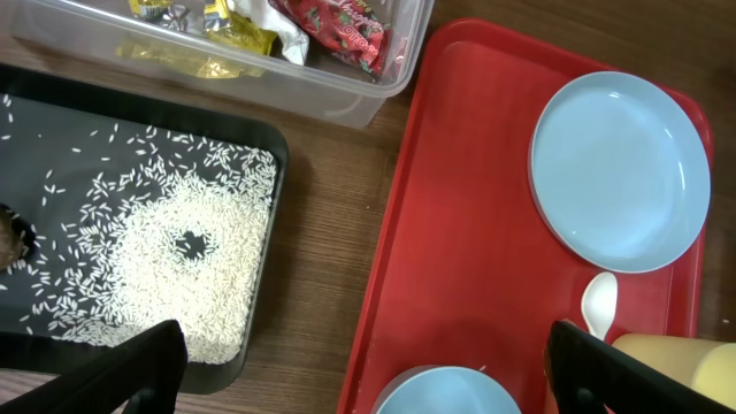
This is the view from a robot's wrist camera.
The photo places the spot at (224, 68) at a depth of 251 mm.
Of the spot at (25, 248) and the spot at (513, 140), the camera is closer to the spot at (25, 248).
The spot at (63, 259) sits 265 mm from the camera.
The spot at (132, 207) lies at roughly 277 mm from the camera.
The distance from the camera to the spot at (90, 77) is 287 mm.
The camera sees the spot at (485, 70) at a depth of 346 mm.
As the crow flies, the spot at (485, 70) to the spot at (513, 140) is 70 mm.
